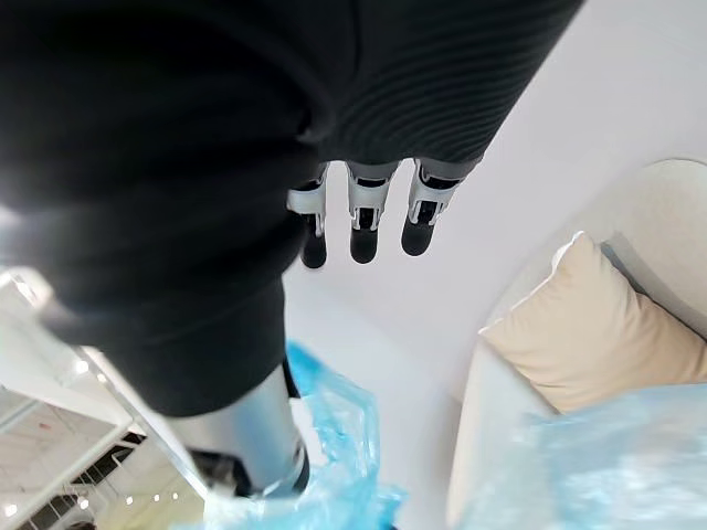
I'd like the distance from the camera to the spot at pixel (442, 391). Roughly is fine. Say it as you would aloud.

ninety-seven centimetres

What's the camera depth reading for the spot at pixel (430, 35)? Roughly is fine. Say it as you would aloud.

five centimetres

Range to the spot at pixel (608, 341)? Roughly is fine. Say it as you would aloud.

sixty-three centimetres

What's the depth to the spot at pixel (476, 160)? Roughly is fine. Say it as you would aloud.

nine centimetres

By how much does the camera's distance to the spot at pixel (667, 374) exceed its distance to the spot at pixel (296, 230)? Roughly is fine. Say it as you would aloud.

fifty-one centimetres

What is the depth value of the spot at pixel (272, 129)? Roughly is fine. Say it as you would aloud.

six centimetres

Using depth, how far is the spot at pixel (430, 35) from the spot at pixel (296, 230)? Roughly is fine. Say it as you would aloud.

four centimetres

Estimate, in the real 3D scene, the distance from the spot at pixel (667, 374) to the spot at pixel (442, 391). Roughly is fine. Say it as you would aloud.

fifty-one centimetres

